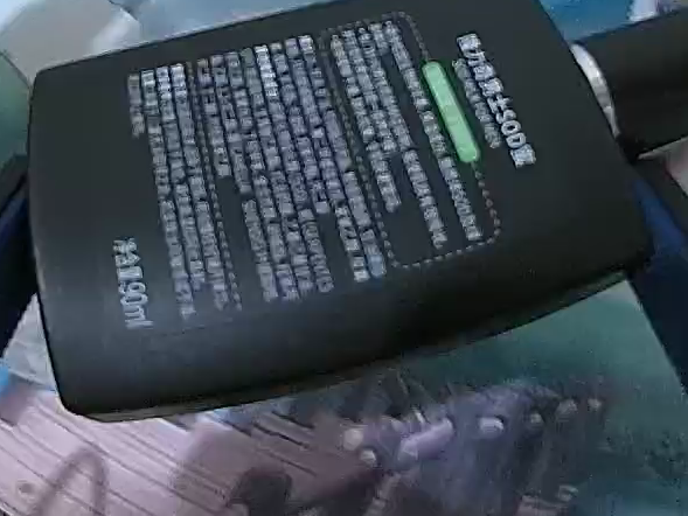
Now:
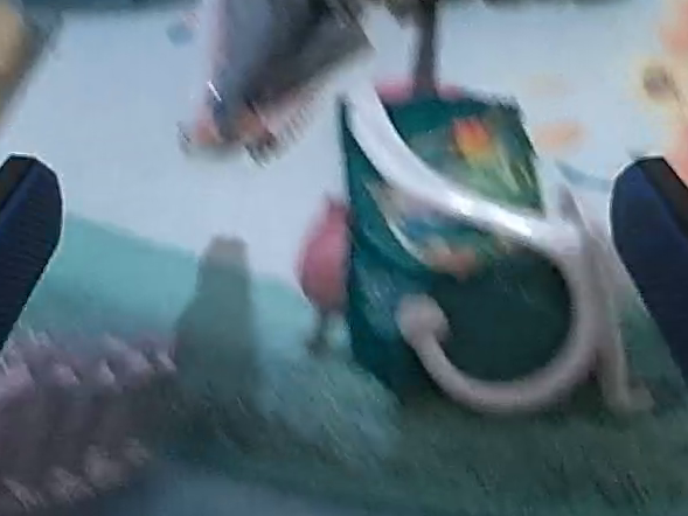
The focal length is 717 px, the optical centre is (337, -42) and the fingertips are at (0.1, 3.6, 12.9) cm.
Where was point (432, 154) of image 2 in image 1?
out of view
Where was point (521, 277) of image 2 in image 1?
out of view
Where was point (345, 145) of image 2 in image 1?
out of view
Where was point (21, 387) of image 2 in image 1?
[444, 443]
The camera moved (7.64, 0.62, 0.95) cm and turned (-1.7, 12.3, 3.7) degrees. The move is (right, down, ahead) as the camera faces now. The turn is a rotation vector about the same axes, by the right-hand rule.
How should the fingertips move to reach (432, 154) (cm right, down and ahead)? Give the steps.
In image 1: out of view, so can't triangulate
Depth by eye: about 17.1 cm
Right of the camera = (x - centre x) * depth / focal length = (432 - 337) * 17.1 / 717 = 2.3 cm
Down from the camera = (y - centre y) * depth / focal length = (154 - (-42)) * 17.1 / 717 = 4.7 cm
From the fingertips = (right, down, depth) - fingertips = (2.3, 4.7, 17.1) - (0.1, 3.6, 12.9) = (2.2, 1.1, 4.2) cm
Between the fingers? no
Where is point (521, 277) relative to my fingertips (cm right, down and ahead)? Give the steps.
In image 1: out of view, so can't triangulate
Depth by eye: about 14.6 cm
Right of the camera: about 4.1 cm
Down from the camera: about 7.2 cm
From the fingertips = (right, down, depth) - fingertips = (4.1, 7.2, 14.6) - (0.1, 3.6, 12.9) = (4.0, 3.6, 1.7) cm
Between the fingers? no
